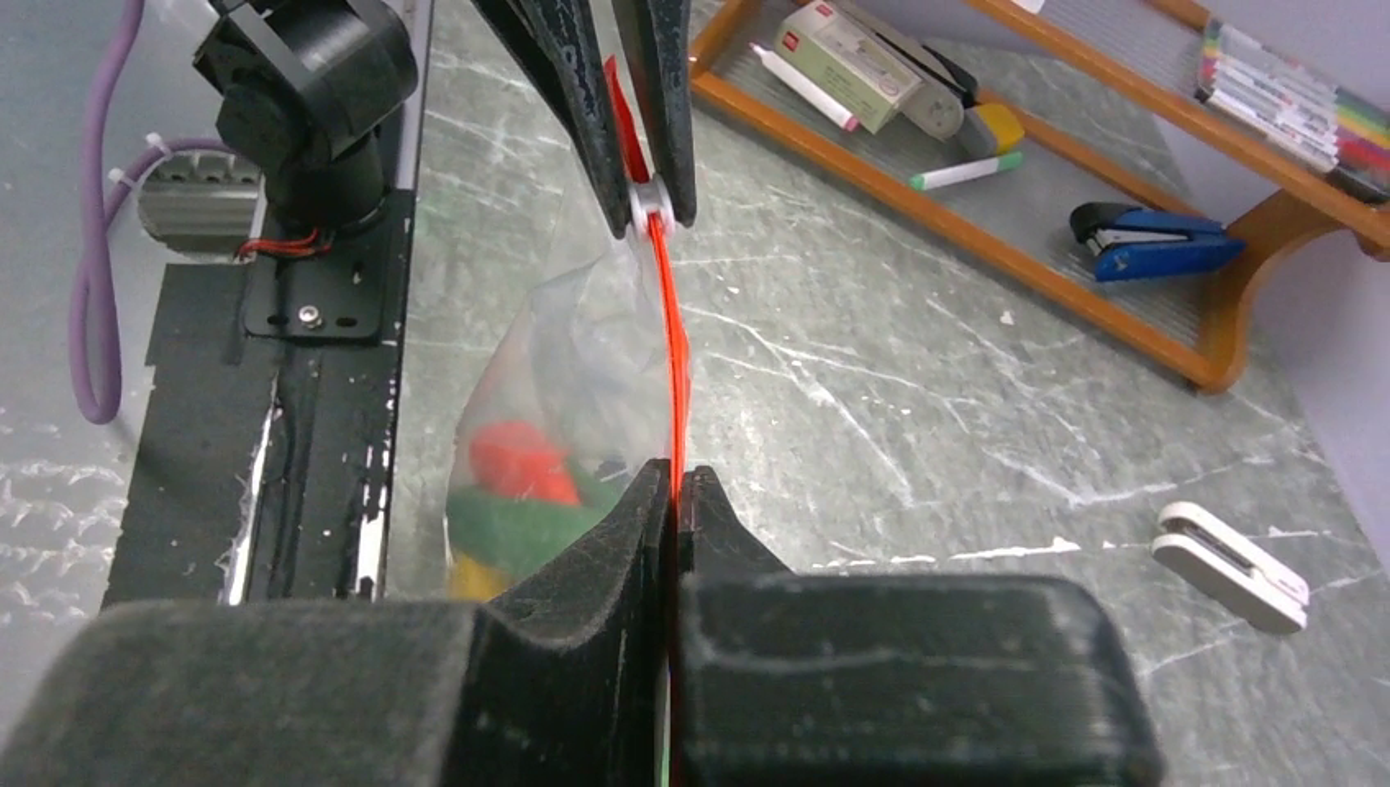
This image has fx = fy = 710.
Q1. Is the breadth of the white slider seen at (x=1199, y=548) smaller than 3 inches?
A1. yes

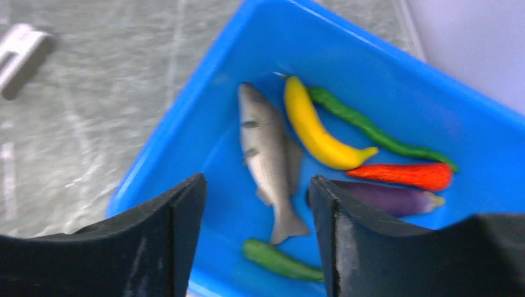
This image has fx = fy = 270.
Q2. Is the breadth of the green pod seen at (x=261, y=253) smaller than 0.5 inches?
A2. no

